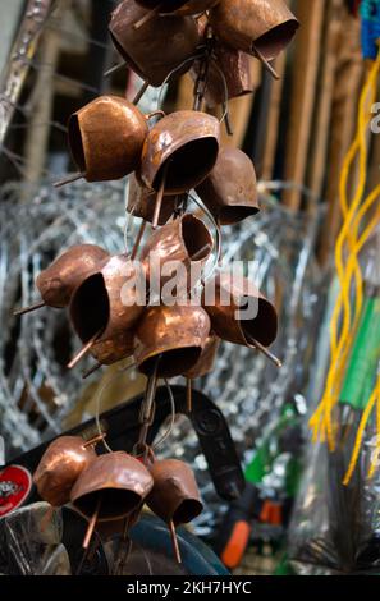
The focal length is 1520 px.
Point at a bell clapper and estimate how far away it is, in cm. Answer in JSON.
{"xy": [160, 197], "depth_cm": 128.2}
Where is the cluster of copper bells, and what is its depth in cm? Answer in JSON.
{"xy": [115, 485], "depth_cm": 121.6}
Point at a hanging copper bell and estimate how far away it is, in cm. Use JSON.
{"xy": [109, 308], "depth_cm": 125.6}
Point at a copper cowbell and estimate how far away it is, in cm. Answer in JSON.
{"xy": [108, 138], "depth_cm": 129.5}
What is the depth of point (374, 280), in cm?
186.1
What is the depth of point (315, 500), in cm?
181.0
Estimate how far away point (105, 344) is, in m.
1.298
